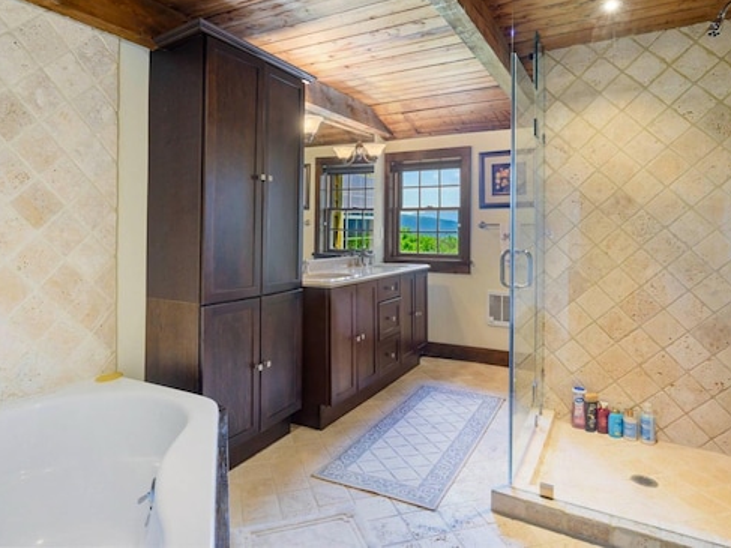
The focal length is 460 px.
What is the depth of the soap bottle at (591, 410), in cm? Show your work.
Opposite edges: (591, 393), (590, 432)
Real size ≈ 22.1 cm
Size in the image = √((591 - 590)² + (432 - 393)²) = 39 px
Depth = focal length · real size / size in the image = 460 · 22.1 / 39 = 260.7 cm
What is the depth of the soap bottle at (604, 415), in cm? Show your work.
Opposite edges: (604, 401), (602, 433)
Real size ≈ 18.4 cm
Size in the image = √((604 - 602)² + (433 - 401)²) = 32 px
Depth = focal length · real size / size in the image = 460 · 18.4 / 32 = 264.5 cm
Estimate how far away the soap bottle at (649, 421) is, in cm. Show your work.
Opposite edges: (647, 403), (648, 444)
Real size ≈ 22.0 cm
Size in the image = √((648 - 647)² + (444 - 403)²) = 41 px
Depth = focal length · real size / size in the image = 460 · 22.0 / 41 = 246.8 cm
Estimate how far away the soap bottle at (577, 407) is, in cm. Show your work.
Opposite edges: (578, 385), (578, 428)
Real size ≈ 24.4 cm
Size in the image = 428 - 385 = 43 px
Depth = focal length · real size / size in the image = 460 · 24.4 / 43 = 261.0 cm
